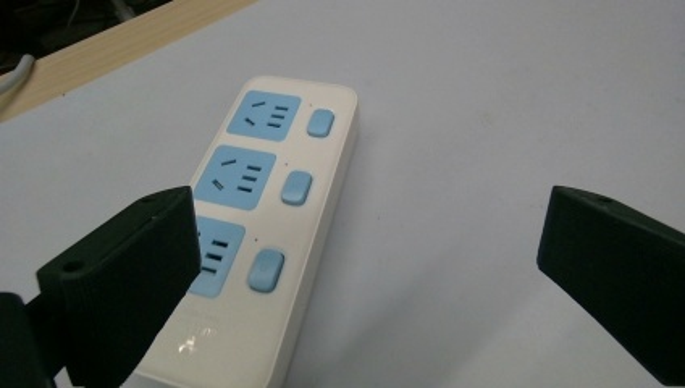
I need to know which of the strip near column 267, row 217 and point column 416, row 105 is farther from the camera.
Point column 416, row 105
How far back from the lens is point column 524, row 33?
About 265 millimetres
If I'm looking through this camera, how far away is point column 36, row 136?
About 237 millimetres
